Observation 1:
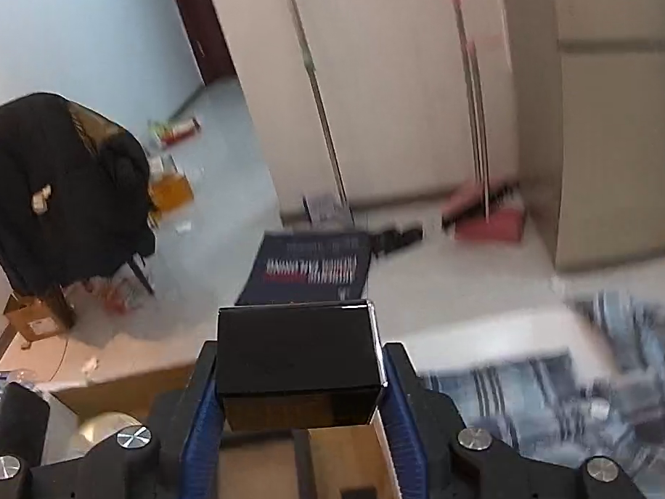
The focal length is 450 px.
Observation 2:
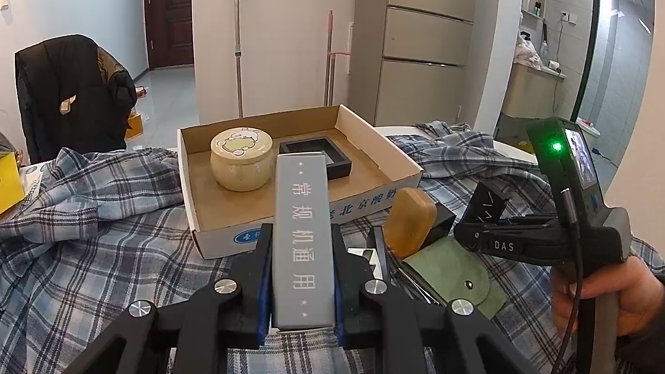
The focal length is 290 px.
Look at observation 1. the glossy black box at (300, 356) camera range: 103 millimeters.
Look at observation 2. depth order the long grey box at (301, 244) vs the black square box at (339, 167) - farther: The black square box.
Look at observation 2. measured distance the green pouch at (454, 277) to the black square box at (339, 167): 180 millimeters.
